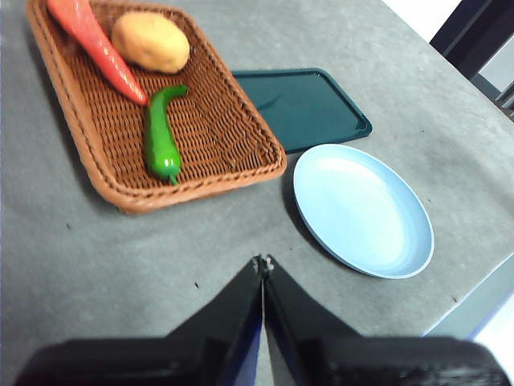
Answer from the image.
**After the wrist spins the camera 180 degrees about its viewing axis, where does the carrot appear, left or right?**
Right

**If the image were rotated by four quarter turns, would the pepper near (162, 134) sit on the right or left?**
Left

